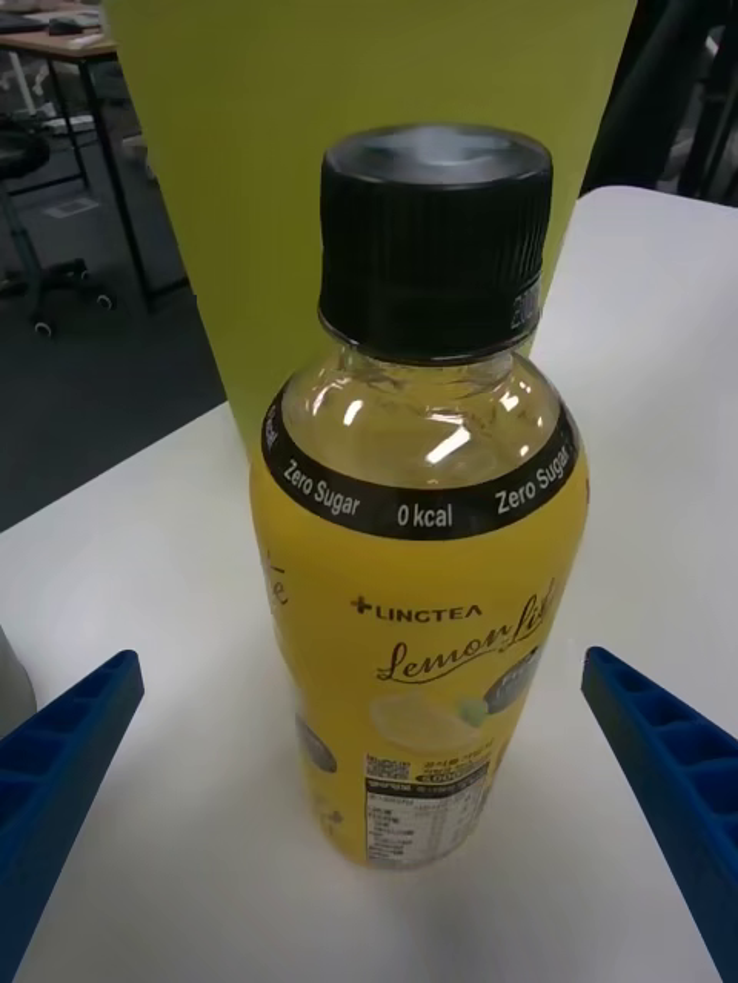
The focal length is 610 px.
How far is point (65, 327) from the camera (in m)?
1.91
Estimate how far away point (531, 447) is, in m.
0.09
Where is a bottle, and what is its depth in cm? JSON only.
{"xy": [418, 524], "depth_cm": 8.7}
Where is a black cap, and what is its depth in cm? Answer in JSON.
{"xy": [414, 243], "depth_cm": 7.1}
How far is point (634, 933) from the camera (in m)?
0.18
